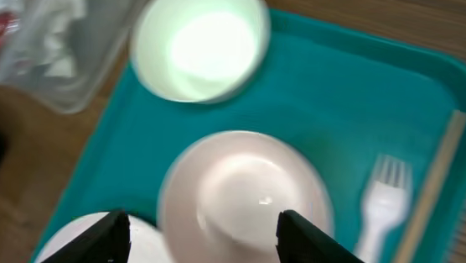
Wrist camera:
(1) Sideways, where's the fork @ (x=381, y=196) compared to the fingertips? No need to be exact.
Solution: right by 5in
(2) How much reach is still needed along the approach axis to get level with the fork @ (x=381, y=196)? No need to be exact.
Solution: 4in
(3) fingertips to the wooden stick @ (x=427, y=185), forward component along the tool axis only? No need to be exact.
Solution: 4in
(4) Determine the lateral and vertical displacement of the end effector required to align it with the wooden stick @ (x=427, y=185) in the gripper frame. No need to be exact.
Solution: right by 7in and down by 2in
